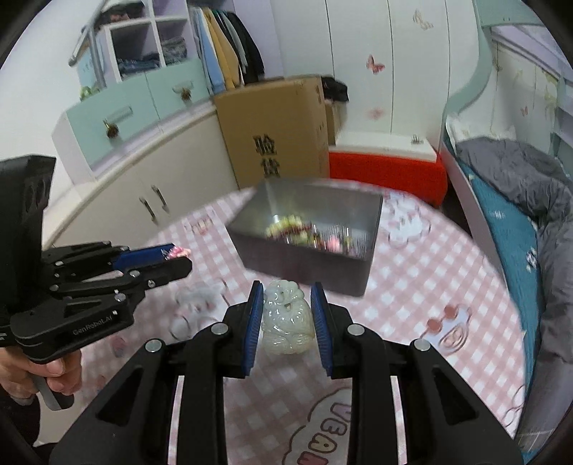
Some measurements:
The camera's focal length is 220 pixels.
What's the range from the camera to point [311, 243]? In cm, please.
Roughly 26.2 cm.
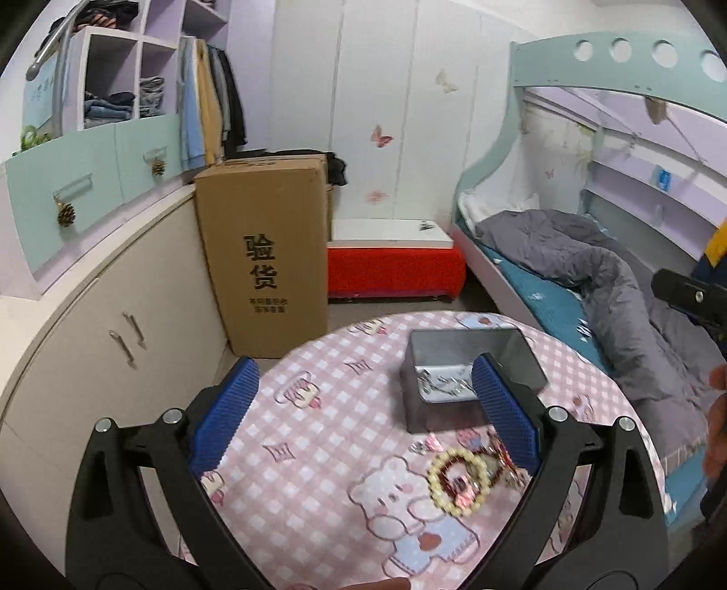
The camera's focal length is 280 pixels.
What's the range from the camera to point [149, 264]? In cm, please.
Roughly 57.4 cm.
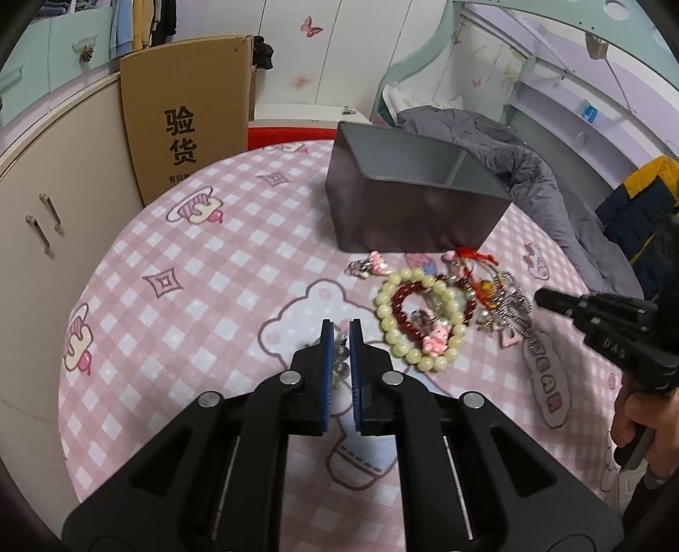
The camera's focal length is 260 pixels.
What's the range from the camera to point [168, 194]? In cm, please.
Roughly 20.1 cm.
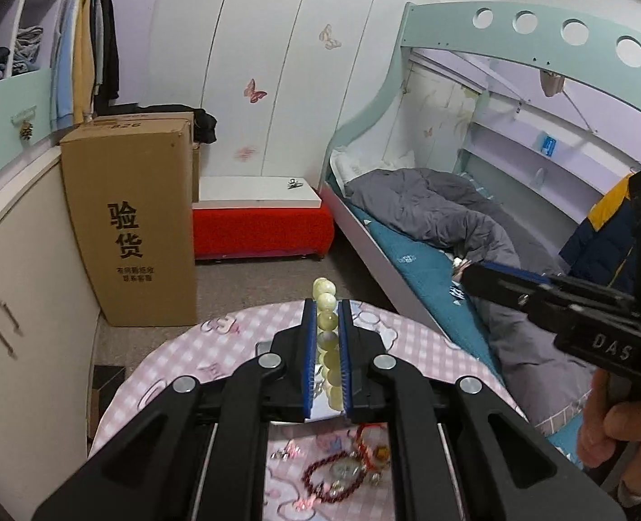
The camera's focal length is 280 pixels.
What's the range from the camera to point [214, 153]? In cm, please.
Roughly 136.4 cm.
